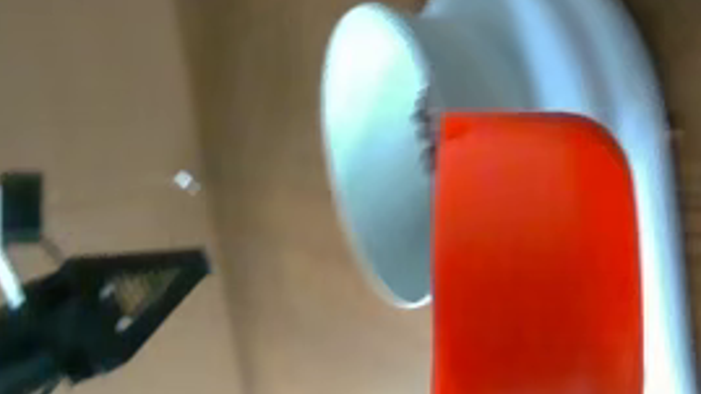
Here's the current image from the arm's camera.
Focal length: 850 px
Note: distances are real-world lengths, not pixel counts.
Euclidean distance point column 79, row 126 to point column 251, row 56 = 343 millimetres
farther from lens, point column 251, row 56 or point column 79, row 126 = point column 79, row 126
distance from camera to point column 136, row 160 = 1098 millimetres
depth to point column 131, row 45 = 1087 millimetres
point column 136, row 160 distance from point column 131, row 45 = 142 millimetres
